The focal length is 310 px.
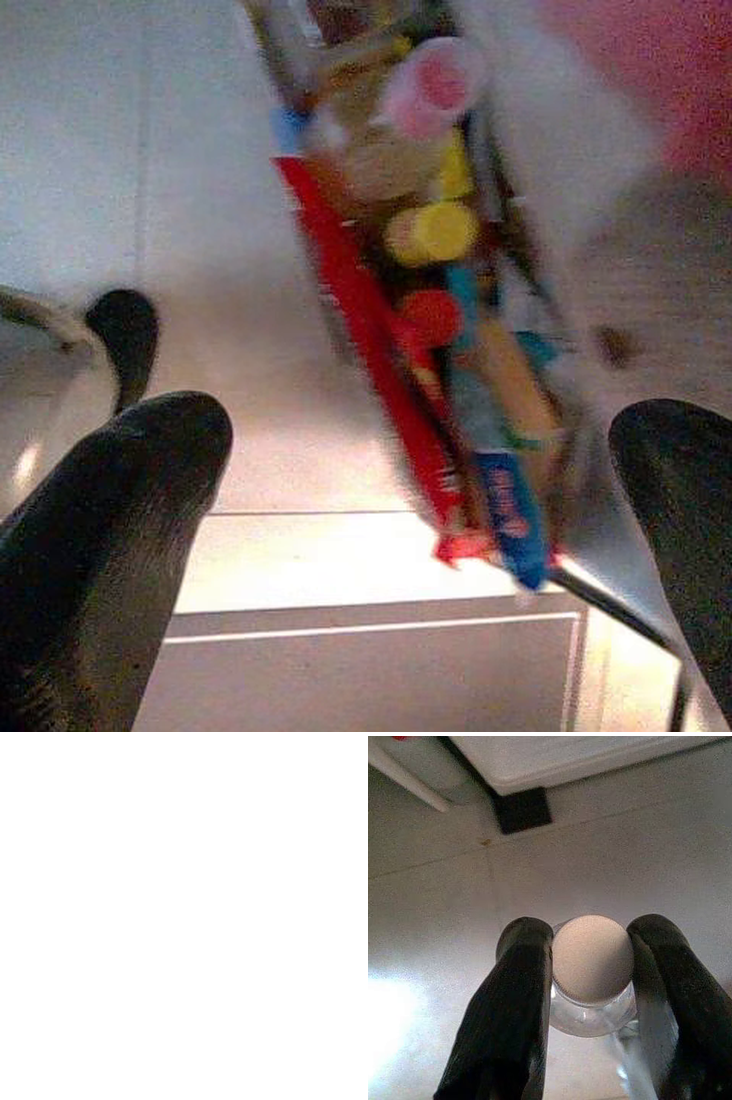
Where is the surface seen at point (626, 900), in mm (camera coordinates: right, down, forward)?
(152, -34, 604)

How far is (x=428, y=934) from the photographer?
2.334ft

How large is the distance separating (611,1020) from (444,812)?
0.704 metres

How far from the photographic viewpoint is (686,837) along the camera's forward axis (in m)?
0.579

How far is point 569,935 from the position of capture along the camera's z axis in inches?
3.71

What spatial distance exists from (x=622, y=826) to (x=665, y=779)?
4.79 inches

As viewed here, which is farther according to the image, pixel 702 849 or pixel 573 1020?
pixel 702 849

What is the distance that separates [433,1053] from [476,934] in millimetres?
286

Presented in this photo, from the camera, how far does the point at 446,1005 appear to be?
2.259 feet

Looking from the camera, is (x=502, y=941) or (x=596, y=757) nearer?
(x=502, y=941)

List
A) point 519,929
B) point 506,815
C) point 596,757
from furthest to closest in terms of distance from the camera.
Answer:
1. point 506,815
2. point 596,757
3. point 519,929

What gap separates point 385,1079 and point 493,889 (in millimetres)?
513

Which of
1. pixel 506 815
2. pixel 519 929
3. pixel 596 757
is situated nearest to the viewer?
pixel 519 929

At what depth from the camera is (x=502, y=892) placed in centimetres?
66.8

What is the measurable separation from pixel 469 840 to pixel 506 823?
0.326 ft

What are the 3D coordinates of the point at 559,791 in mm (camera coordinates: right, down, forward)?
(20, -259, 630)

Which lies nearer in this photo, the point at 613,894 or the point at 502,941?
the point at 502,941

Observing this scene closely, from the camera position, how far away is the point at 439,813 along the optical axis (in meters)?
0.706

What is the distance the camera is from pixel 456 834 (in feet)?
2.282

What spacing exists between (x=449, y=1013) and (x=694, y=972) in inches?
27.43

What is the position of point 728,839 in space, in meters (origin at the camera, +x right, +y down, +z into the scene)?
(0.340, -0.150, 0.564)

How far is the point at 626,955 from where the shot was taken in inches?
3.57

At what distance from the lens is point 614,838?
0.607m
